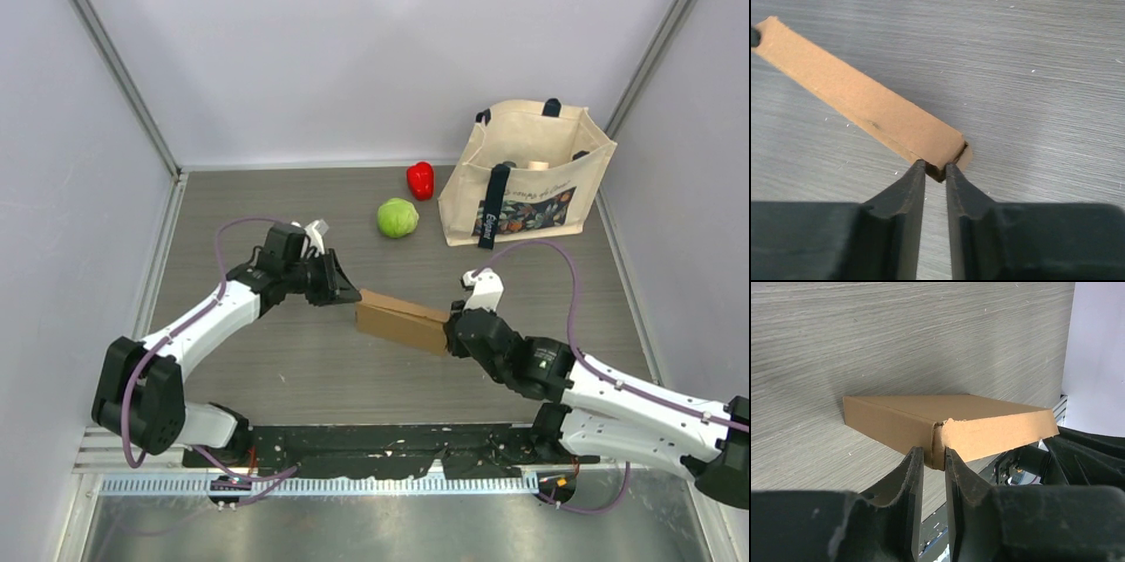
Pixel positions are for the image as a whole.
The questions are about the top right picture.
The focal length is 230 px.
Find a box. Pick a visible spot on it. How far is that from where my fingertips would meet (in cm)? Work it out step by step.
Where the fingertips would meet: at (934, 167), depth: about 14.9 cm
Box: at (868, 110), depth: about 15.8 cm
Forward = object depth - fingertip depth = 15.8 - 14.9 = 0.9 cm
Right of the fingertips: about -4.6 cm
Down from the fingertips: about -3.8 cm
Distance = sqrt(forward^2 + right^2 + down^2) = sqrt(0.9^2 + (-4.6)^2 + (-3.8)^2) = 6.0 cm
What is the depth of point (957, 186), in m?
0.101
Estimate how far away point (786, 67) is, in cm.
17.7
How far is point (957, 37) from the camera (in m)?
0.298
